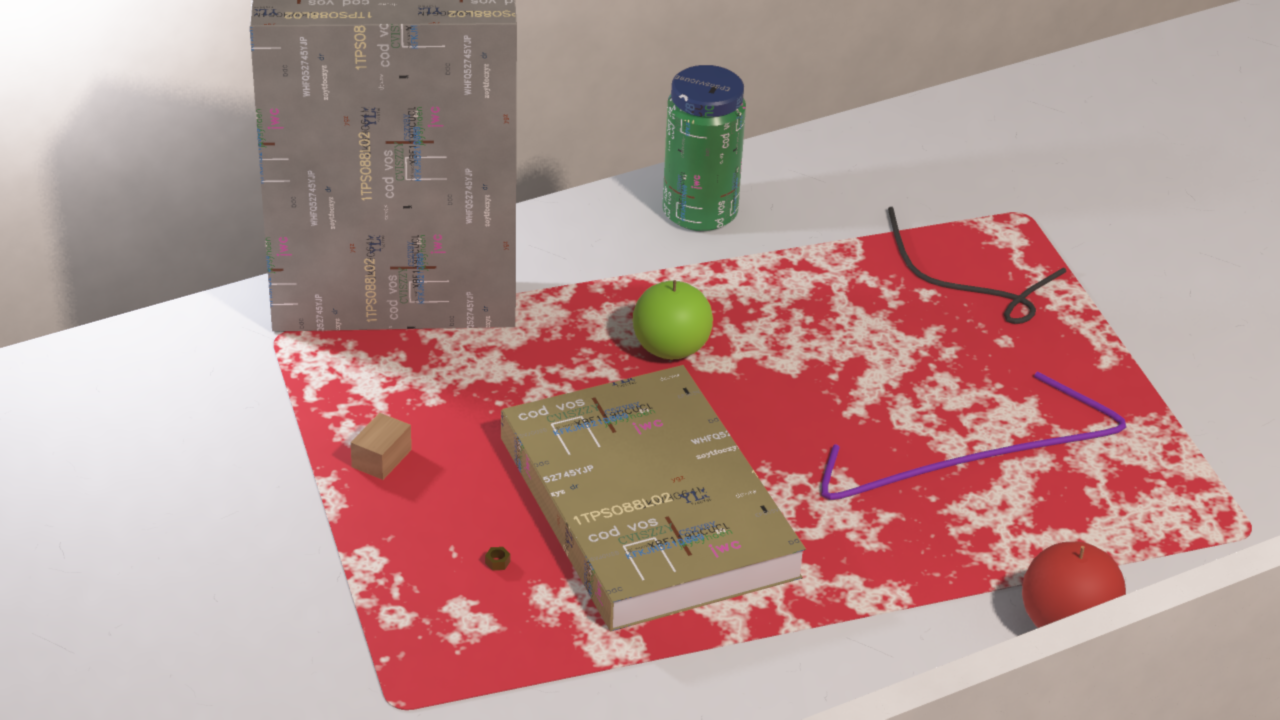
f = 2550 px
From where this photo was taken, how far away is the nut at (497,554) in m?
1.86 metres.
From where this photo was taken, how far away is the block at (381,446) in m?
1.91 metres.
From where this photo was taken, how far away is the book at (650,497) in m?
1.87 metres.
From where this photo was taken, how far away is the spot at pixel (587,566) in m?
1.82 metres.
